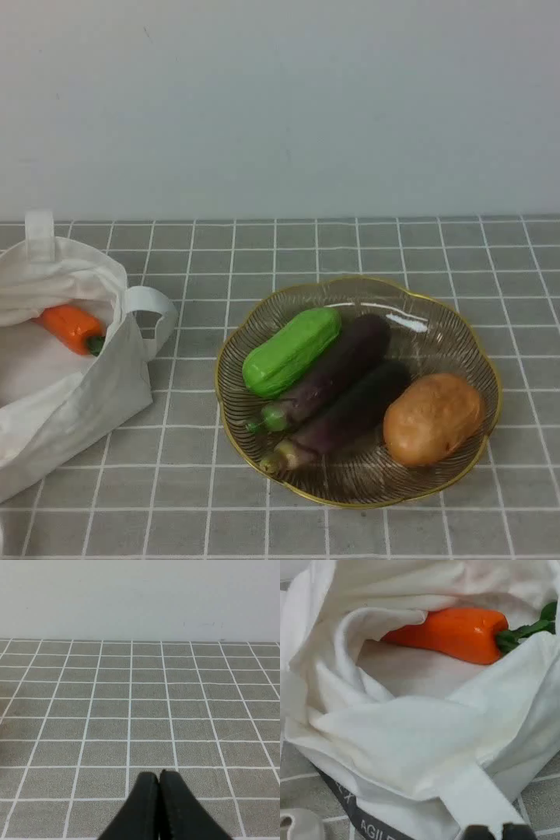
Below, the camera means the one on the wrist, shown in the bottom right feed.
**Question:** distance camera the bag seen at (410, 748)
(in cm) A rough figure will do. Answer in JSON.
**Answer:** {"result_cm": 27}

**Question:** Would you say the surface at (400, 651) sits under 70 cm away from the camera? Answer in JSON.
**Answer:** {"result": true}

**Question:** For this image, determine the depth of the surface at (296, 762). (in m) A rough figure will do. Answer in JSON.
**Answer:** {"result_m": 0.37}

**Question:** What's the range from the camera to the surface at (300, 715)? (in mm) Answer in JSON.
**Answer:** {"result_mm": 288}

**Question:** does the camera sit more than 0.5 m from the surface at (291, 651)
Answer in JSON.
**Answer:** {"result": false}

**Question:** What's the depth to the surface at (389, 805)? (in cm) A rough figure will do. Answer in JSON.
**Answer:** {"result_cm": 28}

